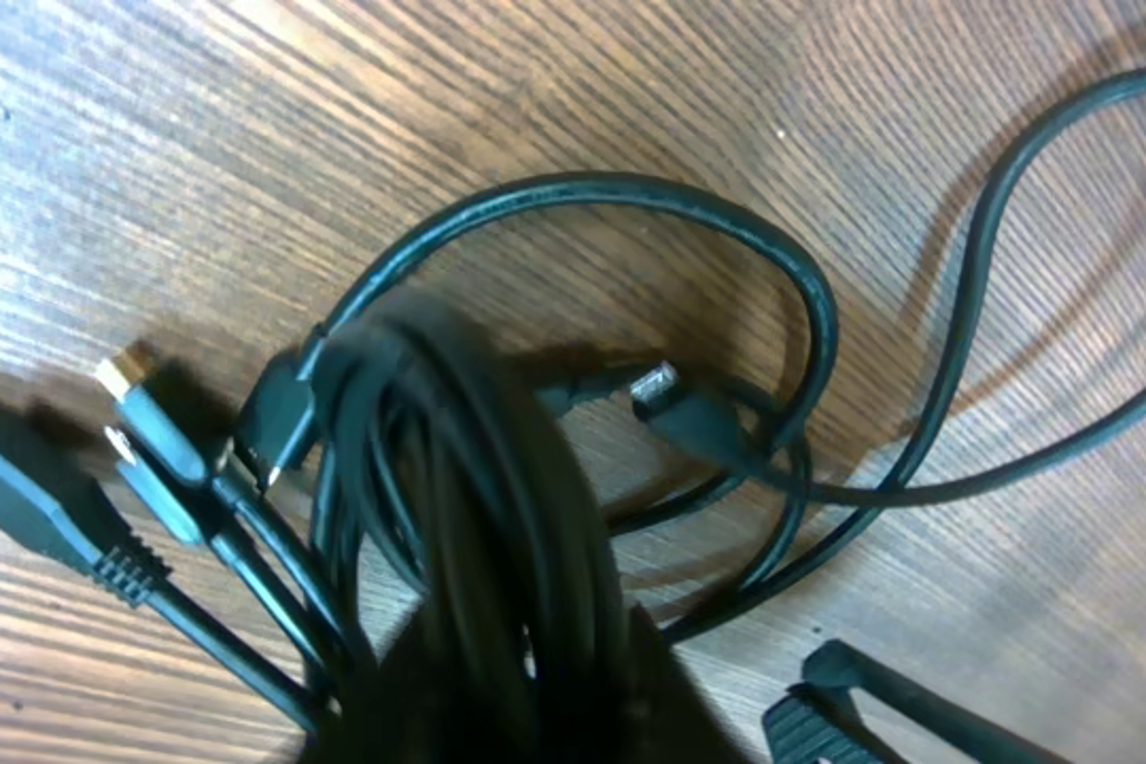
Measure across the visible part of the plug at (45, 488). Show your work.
Actual span ≈ 1.7 cm
Opposite edges: (9, 534), (68, 459)
Span in the image = √((68 - 9)² + (534 - 459)²) = 95 px
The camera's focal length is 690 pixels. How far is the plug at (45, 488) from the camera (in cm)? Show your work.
Distance from the camera = focal length · actual span / span in the image = 690 · 1.7 / 95 = 12.3 cm
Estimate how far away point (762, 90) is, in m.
0.132
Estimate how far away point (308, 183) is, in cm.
12.1
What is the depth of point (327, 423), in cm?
12.3
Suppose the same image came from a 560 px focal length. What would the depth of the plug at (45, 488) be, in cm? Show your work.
Distance from the camera = focal length · actual span / span in the image = 560 · 1.7 / 95 = 10.0 cm
